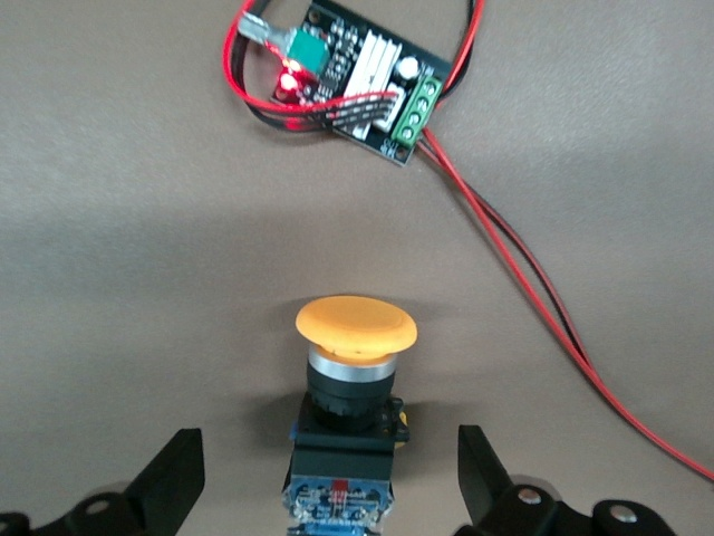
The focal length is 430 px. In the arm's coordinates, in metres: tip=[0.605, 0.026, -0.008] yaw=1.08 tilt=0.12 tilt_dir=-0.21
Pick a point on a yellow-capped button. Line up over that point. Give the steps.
Yellow-capped button: at (355, 326)
Where the gripper would land: (333, 436)
Error right in the image ≈ 0.009 m
Error up in the image ≈ 0.050 m
Image right, in the arm's axes = (cos(yaw), sin(yaw)) = (cos(1.08), sin(1.08)) = (0.471, 0.882)
Image up, in the arm's axes = (-sin(yaw), cos(yaw)) = (-0.882, 0.471)
Move = error right × image right + error up × image up = 0.009 × (0.471, 0.882) + 0.050 × (-0.882, 0.471) = (-0.040, 0.031) m
Goal = tip + move = (0.605, 0.026) + (-0.040, 0.031) = (0.565, 0.057) m
Length of the move = √((-0.040)² + 0.031²) = 0.051 m
Lined up to begin with (within 0.02 m)? 0.051 ≥ 0.02, so no
